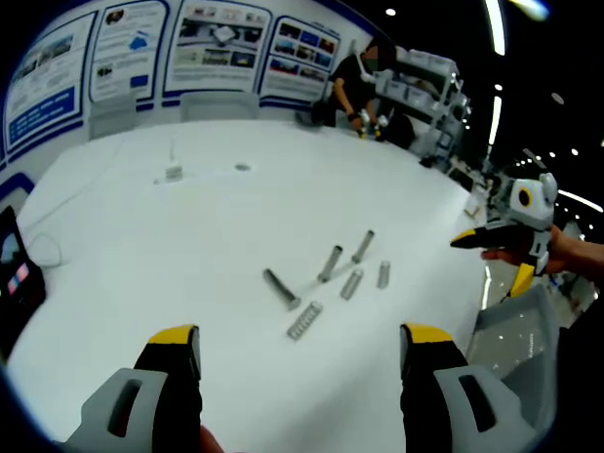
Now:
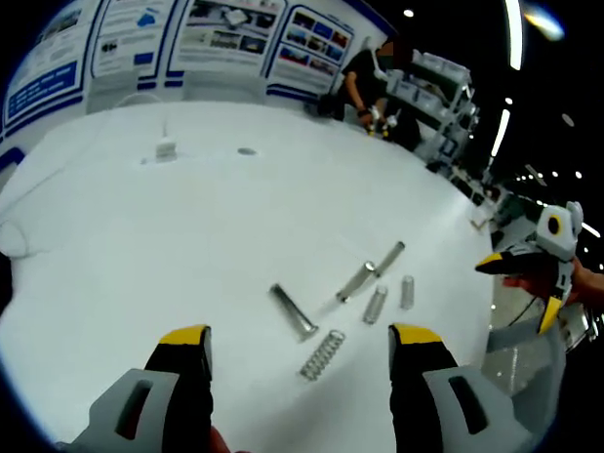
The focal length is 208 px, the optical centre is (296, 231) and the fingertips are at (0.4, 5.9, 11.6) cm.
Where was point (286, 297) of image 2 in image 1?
[274, 278]
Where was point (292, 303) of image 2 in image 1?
[279, 282]
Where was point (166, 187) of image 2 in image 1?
[177, 203]
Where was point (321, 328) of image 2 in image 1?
[304, 300]
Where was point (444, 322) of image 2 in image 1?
[423, 302]
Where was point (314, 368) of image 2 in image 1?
[297, 330]
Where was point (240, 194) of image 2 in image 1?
[239, 204]
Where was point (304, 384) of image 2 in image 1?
[289, 342]
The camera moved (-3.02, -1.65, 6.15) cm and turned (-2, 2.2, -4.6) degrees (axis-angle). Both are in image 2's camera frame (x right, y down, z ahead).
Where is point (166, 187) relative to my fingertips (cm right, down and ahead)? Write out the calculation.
Same point in image 1: (177, 203)
Lens distortion: too large to triangulate
Depth by eye ~ 25.0 cm
Right of the camera ~ -18.7 cm
Down from the camera ~ -6.2 cm
Offset = (right, down, depth) - fingertips = (-18.7, -6.2, 25.0) - (0.4, 5.9, 11.6) = (-19.1, -12.1, 13.4) cm
Would the fingertips close on that exact spot? no
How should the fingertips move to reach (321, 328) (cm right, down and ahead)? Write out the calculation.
Same point in image 1: (304, 300)
Lens distortion: too large to triangulate
Depth by eye ~ 18.0 cm
Right of the camera ~ 2.3 cm
Down from the camera ~ 9.2 cm
Offset = (right, down, depth) - fingertips = (2.3, 9.2, 18.0) - (0.4, 5.9, 11.6) = (1.9, 3.3, 6.4) cm
Would the fingertips close on that exact spot? no
